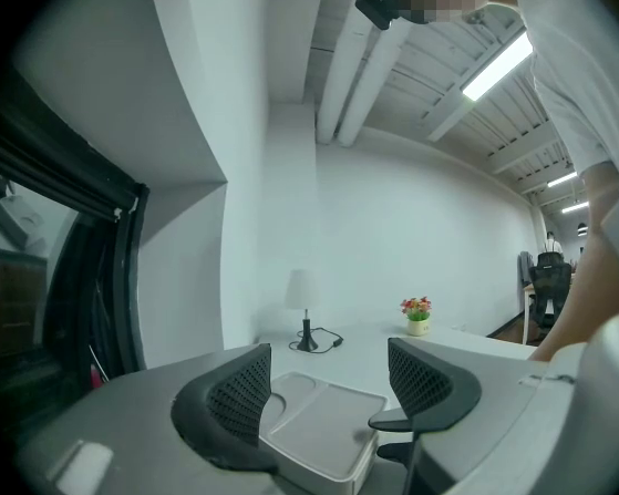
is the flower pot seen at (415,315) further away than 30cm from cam yes
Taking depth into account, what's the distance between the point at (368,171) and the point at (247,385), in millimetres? 1726mm
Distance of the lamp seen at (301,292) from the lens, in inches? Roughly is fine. 27in
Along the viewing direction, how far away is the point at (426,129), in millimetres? 1533mm
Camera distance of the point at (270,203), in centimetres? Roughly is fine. 110cm
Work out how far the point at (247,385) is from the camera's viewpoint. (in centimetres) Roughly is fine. 6cm
